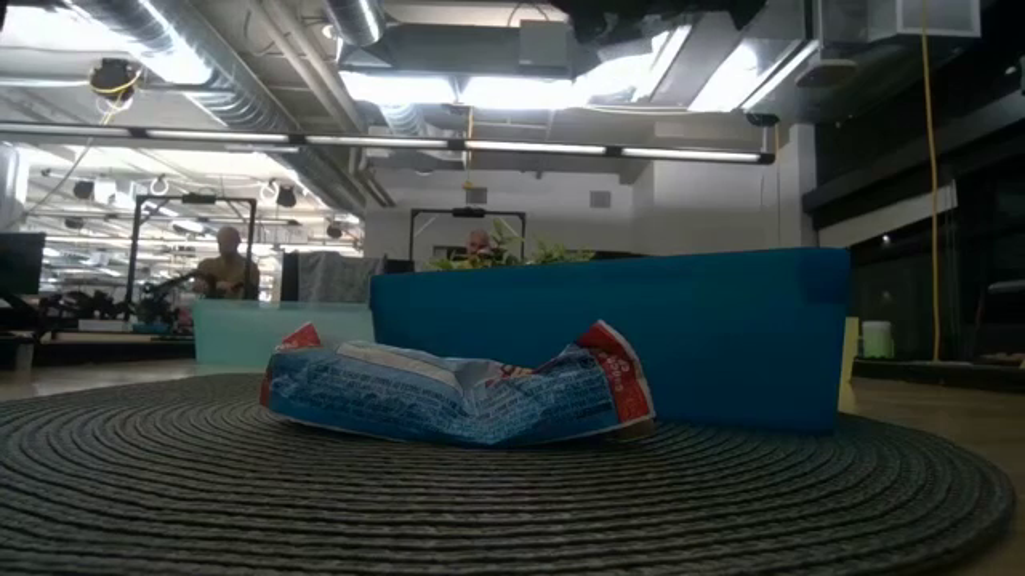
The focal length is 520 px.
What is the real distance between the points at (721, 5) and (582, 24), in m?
0.14
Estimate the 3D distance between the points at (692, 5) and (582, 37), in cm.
10.8
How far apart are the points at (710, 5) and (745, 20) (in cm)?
3.9
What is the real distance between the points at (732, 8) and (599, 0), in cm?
13.6
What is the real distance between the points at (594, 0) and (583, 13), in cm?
1.6
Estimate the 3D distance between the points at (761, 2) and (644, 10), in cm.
10.9
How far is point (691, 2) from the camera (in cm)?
46.5
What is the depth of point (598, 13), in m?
0.47
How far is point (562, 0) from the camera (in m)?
0.46
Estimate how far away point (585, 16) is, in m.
0.48
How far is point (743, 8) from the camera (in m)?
0.49
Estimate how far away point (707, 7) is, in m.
0.49
